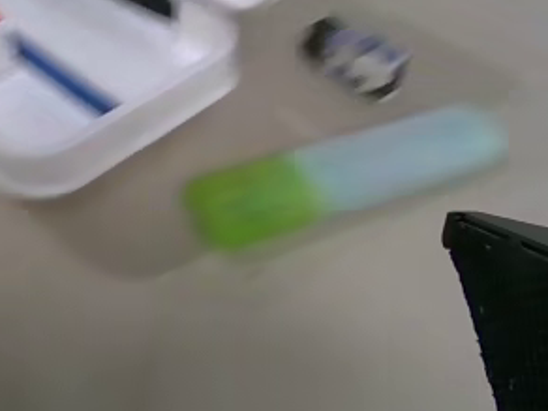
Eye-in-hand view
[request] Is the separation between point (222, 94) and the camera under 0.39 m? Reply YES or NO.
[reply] YES
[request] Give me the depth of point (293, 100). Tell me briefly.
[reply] 0.295 m or so.
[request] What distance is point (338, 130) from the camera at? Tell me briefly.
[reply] Around 0.285 m.
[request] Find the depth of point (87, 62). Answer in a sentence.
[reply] The depth is 0.282 m.
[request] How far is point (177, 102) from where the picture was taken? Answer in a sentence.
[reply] The camera is 0.264 m from point (177, 102).
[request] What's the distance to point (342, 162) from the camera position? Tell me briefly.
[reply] About 0.259 m.
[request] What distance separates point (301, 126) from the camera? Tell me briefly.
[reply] Somewhere near 0.284 m.
